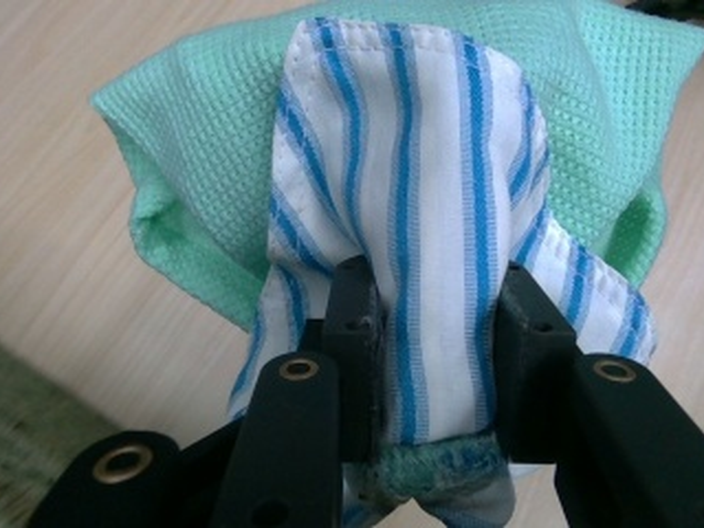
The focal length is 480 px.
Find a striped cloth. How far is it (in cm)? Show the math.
Position in the image: (412, 155)
Opposite edges: (432, 441), (492, 51)
Span in the image = √((492 - 432)² + (441 - 51)²) = 395 px
Physical span ≈ 7.0 cm
Distance = focal length · physical span / span in the image = 480 · 7.0 / 395 = 8.5 cm
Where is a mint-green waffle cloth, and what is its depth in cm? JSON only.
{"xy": [606, 58], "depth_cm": 11.6}
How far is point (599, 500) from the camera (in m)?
0.062
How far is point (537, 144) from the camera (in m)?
0.093
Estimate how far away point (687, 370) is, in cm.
26.9
